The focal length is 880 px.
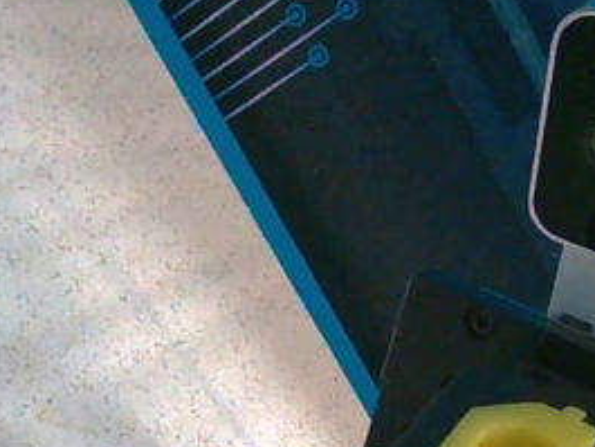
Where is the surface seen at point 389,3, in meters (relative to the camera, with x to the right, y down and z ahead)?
(0.073, -0.168, 0.699)

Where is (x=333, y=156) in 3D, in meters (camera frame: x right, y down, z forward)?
(0.031, -0.053, 0.731)

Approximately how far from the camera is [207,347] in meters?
0.542

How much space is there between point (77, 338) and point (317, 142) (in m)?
0.336

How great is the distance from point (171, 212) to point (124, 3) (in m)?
0.192

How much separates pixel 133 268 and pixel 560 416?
0.411m

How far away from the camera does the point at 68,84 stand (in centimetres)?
56.8

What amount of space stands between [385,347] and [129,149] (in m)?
0.276

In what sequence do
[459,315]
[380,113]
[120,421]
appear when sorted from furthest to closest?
[380,113], [120,421], [459,315]

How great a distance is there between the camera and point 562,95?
13.9 cm

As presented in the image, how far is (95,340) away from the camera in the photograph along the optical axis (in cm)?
45.9

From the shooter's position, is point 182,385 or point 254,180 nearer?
point 182,385

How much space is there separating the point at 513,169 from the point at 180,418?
339 mm

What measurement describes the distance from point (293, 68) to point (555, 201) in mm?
601

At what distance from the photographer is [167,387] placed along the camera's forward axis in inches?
19.16

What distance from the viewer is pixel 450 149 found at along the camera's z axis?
69.4cm

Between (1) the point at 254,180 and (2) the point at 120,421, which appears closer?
(2) the point at 120,421

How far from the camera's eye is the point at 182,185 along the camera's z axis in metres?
0.623

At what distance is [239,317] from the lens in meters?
0.592

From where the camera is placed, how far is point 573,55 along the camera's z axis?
13.5 centimetres

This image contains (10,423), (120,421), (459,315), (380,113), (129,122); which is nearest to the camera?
(459,315)

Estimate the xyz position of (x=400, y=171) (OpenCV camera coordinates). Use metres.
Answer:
(0.084, -0.040, 0.711)

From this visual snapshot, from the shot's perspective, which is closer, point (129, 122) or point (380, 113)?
point (129, 122)
